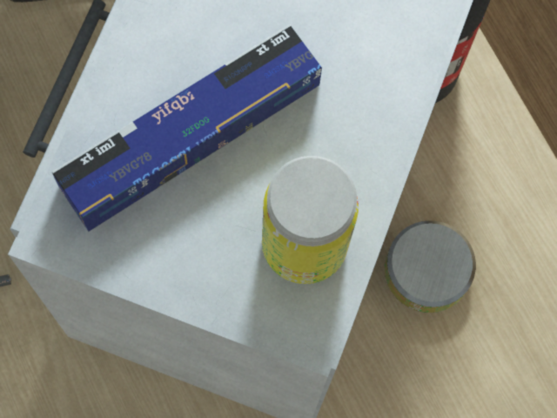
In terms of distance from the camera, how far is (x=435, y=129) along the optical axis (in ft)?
4.190

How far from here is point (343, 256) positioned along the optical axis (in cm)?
87.6

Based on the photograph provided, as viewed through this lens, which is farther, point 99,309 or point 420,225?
point 420,225

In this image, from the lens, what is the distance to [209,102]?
90.7 cm

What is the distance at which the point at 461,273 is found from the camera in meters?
1.199

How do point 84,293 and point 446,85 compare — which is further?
point 446,85

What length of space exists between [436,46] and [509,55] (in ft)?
4.124

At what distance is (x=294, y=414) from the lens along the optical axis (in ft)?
3.688

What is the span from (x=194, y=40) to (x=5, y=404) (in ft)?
1.421

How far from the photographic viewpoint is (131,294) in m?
0.901

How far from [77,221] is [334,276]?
0.190 meters

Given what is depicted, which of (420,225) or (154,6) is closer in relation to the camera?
(154,6)

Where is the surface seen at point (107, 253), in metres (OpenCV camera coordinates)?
(-0.123, 0.032, 0.909)

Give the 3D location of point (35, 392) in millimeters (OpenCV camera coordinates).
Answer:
(-230, 173, 1192)

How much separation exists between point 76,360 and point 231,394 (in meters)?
0.158

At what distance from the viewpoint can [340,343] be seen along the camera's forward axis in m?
0.895

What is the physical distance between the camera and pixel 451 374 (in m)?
1.206
